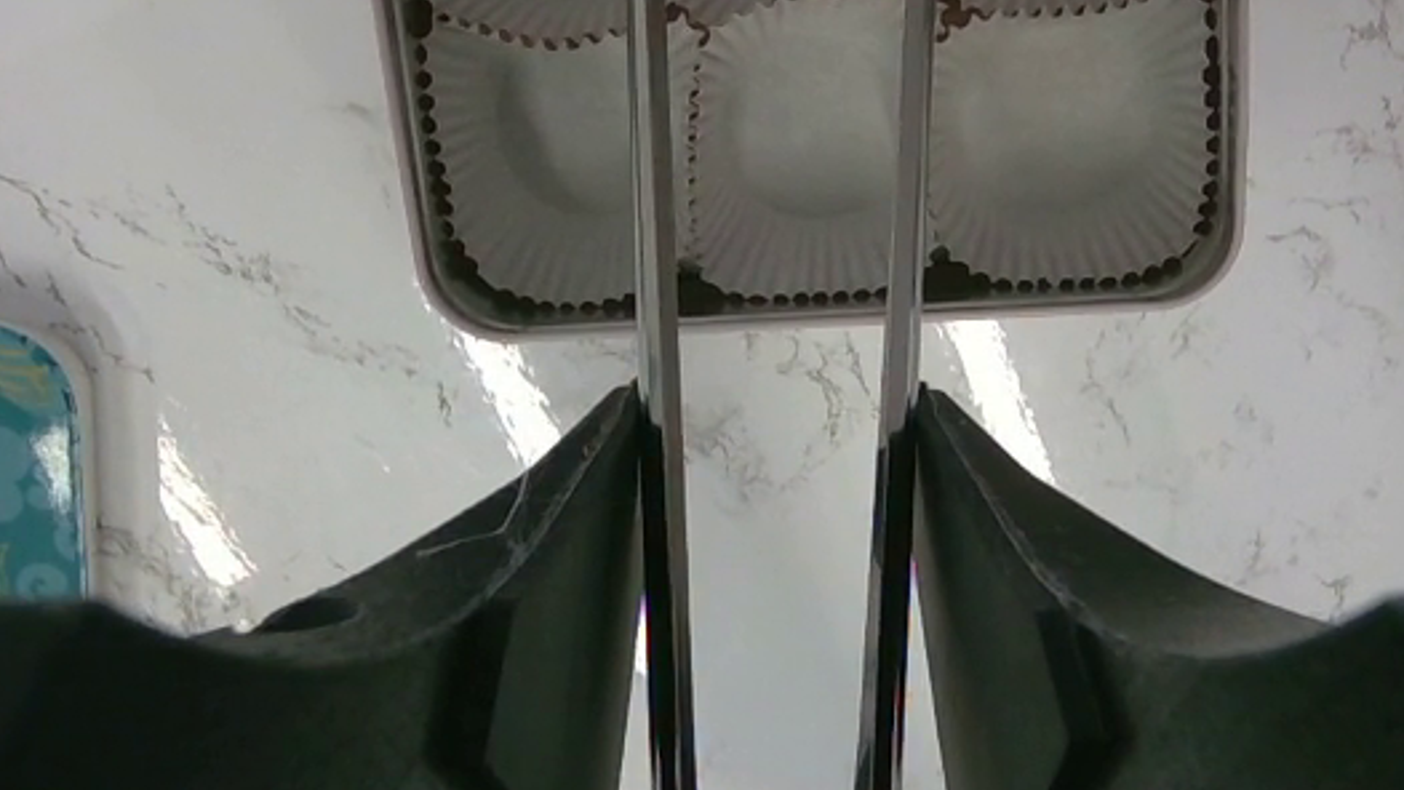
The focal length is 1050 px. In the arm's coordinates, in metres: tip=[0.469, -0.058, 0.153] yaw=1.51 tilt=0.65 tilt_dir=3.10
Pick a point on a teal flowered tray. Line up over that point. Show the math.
Teal flowered tray: pixel (14, 516)
Going straight down, the gripper lands at: (787, 251)
Offset right in the image ≈ -0.228 m
Offset up in the image ≈ -0.083 m
Image right, in the arm's axes = (cos(yaw), sin(yaw)) = (cos(1.51), sin(1.51)) = (0.061, 0.998)
Image up, in the arm's axes = (-sin(yaw), cos(yaw)) = (-0.998, 0.061)
Move = offset right × image right + offset up × image up = -0.228 × (0.061, 0.998) + (-0.083) × (-0.998, 0.061) = (0.069, -0.233) m
Target = tip + move = (0.469, -0.058) + (0.069, -0.233) = (0.538, -0.291) m
Distance to move = √(0.069² + (-0.233)²) = 0.243 m
Already lined up (within 0.02 m)? 0.243 ≥ 0.02, so no
